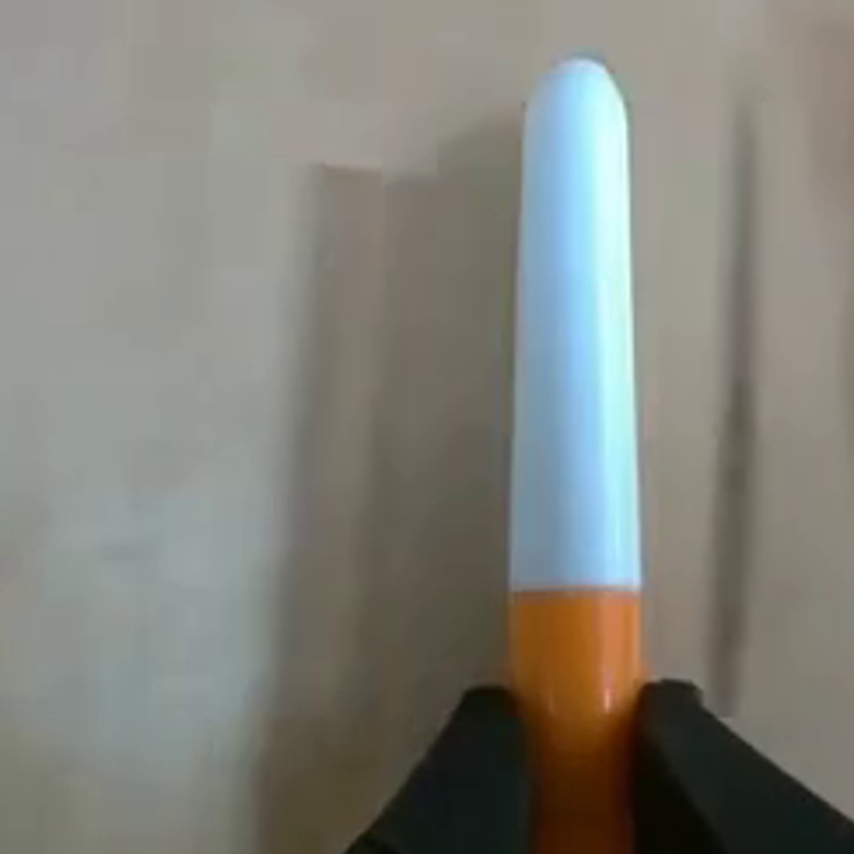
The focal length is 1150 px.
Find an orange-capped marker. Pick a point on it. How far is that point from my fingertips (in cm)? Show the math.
Where the fingertips would meet: at (599, 756), depth: about 10.9 cm
Orange-capped marker: at (575, 477), depth: about 10.1 cm
Forward = object depth - fingertip depth = 10.1 - 10.9 = -0.8 cm
Right of the fingertips: about -0.3 cm
Down from the fingertips: about -2.6 cm
Distance = sqrt(forward^2 + right^2 + down^2) = sqrt((-0.8)^2 + (-0.3)^2 + (-2.6)^2) = 2.7 cm
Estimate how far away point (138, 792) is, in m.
0.109
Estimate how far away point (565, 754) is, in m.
0.097
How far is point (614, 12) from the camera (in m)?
0.118
